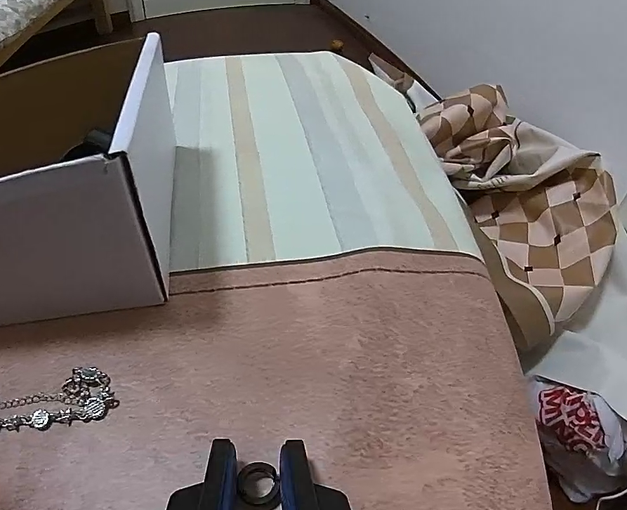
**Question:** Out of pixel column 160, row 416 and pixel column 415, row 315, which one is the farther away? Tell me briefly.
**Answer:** Pixel column 415, row 315 is deeper.

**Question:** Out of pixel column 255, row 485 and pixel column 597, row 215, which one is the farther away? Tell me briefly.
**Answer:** Pixel column 597, row 215 is deeper.

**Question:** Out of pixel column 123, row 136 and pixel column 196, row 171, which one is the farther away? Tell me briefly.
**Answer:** Pixel column 196, row 171 is deeper.

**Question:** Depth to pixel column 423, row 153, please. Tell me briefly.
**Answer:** About 24.6cm.

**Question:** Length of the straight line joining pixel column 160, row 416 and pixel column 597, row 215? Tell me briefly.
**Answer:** I get 61.0cm.

